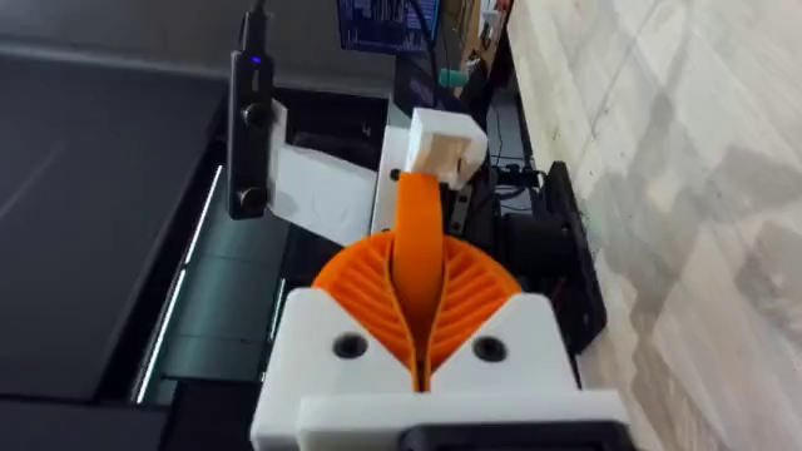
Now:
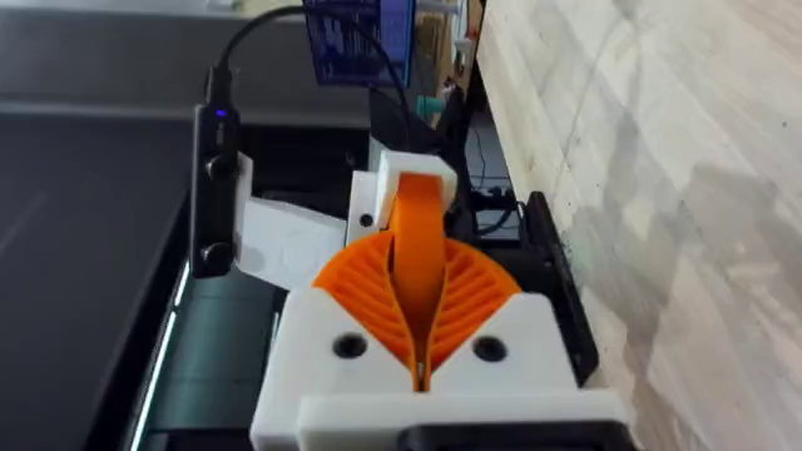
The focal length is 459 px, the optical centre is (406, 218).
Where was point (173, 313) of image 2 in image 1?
[183, 271]
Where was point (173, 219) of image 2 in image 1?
[190, 176]
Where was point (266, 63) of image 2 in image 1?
[289, 25]
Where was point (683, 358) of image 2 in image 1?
[691, 317]
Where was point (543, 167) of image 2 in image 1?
[567, 137]
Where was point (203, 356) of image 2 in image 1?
[212, 311]
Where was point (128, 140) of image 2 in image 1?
[149, 94]
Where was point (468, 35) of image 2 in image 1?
[497, 7]
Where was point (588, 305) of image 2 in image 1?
[601, 269]
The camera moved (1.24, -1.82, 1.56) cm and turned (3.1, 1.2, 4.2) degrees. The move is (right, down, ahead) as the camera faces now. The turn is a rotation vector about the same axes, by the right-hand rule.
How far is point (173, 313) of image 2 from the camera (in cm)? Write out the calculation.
In image 1: (183, 271)
Lens distortion: small
Without the rotation = (183, 271) rotated by (-3.1, -1.2, -4.2) degrees = (174, 314)
Parallax in x = 174 - 173 = 1 px, too small to triangulate
Depth by eye ~ 297.8 cm
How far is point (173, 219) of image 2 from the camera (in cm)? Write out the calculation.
In image 1: (190, 176)
Lens distortion: small
Without the rotation = (190, 176) rotated by (-3.1, -1.2, -4.2) degrees = (177, 217)
Parallax in x = 177 - 173 = 4 px, too small to triangulate
Depth by eye ~ 296.5 cm
